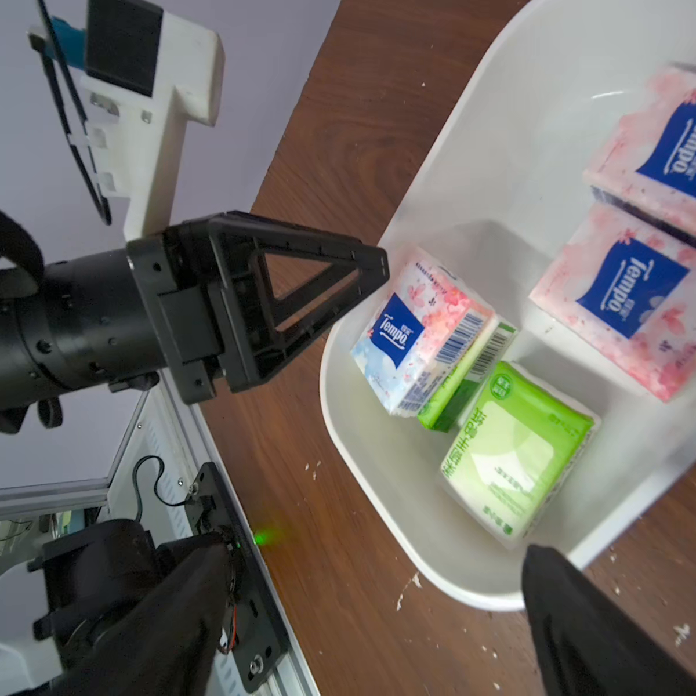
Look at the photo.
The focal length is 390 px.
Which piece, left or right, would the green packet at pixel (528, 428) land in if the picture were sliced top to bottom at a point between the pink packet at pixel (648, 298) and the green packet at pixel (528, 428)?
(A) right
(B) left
B
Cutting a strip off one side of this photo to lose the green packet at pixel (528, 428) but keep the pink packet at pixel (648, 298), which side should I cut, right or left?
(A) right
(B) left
B
